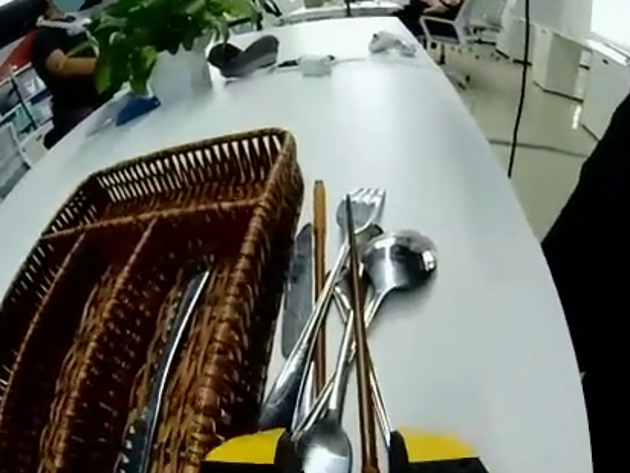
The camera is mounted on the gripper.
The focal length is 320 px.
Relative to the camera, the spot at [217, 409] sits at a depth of 107 mm.
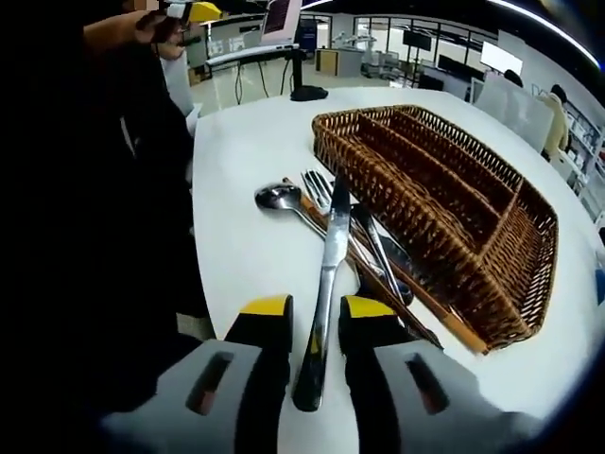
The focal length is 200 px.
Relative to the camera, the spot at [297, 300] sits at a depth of 143 mm.
